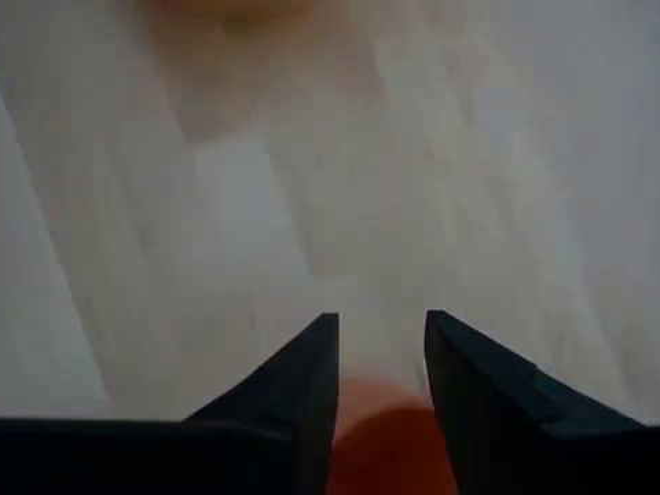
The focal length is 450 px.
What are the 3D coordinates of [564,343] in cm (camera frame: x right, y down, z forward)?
(16.0, 6.5, 30.0)

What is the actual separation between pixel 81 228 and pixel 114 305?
0.165ft

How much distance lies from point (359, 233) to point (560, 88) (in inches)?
7.46

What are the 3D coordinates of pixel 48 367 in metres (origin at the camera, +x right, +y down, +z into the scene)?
(-0.160, 0.069, 0.257)

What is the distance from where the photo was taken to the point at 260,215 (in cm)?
28.4

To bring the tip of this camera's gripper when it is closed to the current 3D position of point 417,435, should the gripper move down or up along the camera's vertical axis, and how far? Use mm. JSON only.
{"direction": "down", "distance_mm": 99}

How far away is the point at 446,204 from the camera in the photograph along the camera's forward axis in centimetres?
30.2

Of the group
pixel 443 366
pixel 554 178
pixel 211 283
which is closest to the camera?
pixel 443 366

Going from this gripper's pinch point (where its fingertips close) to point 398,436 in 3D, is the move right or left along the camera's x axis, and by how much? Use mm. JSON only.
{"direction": "right", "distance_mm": 29}

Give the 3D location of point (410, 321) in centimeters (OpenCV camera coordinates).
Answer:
(5.2, 4.8, 28.8)

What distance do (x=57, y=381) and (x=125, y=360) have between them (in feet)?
0.126

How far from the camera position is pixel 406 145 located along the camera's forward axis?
30.4 cm

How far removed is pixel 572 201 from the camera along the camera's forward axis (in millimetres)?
315

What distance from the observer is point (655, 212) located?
0.322 meters

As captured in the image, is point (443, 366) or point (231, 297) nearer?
point (443, 366)

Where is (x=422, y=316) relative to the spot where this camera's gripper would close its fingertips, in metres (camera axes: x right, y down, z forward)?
(0.047, 0.026, 0.181)

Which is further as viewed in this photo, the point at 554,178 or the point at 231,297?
the point at 554,178

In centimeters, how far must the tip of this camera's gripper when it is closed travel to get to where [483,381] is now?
3.9

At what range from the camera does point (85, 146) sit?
0.904ft

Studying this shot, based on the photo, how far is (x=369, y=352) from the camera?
28.1 centimetres

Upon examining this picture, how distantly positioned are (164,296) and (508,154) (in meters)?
0.248

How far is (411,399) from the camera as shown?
0.281 m

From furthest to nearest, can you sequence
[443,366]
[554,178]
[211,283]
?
[554,178]
[211,283]
[443,366]

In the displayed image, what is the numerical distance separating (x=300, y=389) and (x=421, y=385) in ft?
0.774

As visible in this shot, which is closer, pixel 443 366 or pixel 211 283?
pixel 443 366

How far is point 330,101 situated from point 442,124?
79 mm

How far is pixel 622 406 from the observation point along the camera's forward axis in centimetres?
29.9
